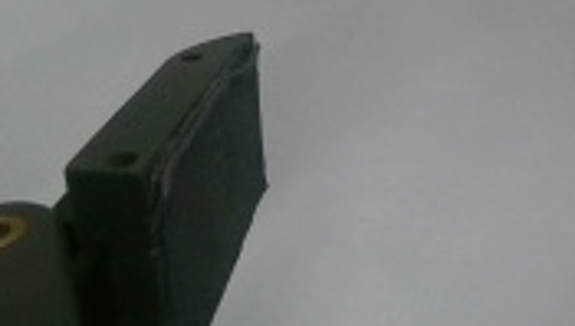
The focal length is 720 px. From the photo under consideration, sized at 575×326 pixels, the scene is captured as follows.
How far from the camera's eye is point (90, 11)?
0.184 metres

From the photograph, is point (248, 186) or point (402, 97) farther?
point (402, 97)

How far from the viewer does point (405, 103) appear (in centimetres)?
20.6

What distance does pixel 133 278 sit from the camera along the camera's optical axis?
0.251ft

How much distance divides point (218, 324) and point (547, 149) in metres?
0.117

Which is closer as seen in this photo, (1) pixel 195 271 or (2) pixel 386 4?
(1) pixel 195 271

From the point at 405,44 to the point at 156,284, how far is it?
15.6 cm

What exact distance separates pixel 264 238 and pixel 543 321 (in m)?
0.079

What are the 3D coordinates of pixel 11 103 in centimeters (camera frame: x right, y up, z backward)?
(-5.8, 1.3, -16.8)

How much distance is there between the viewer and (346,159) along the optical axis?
0.624ft

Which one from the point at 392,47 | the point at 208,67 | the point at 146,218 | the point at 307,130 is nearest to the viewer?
the point at 146,218

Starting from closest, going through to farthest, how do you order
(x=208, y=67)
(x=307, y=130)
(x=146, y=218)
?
(x=146, y=218), (x=208, y=67), (x=307, y=130)

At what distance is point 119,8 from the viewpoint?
18.8cm

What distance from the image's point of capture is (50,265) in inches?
2.73

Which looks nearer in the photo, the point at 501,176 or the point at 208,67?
the point at 208,67

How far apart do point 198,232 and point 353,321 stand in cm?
9.5

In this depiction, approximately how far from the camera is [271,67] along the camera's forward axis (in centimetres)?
19.5

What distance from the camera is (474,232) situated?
0.194 m

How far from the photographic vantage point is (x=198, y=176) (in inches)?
3.29

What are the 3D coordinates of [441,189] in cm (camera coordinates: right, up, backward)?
(4.3, -0.7, -19.6)

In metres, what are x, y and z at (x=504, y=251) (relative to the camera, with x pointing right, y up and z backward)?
(0.060, -0.025, -0.194)

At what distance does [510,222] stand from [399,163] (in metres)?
0.037

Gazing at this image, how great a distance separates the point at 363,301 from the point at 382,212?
0.024 meters
